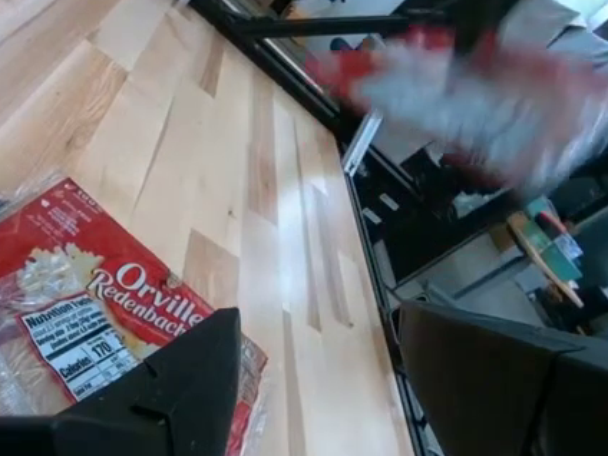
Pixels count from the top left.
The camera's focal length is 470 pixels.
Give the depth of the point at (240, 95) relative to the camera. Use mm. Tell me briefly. Somewhere near 563 mm.
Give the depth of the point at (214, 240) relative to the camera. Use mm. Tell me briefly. Somewhere near 343 mm.
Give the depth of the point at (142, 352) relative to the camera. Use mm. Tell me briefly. Somewhere near 220 mm.
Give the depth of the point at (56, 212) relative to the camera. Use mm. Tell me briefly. Somewhere near 222 mm.
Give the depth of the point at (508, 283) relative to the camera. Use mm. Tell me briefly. Somewhere near 3184 mm.
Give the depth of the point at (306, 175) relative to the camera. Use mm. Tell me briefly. Somewhere near 567 mm.
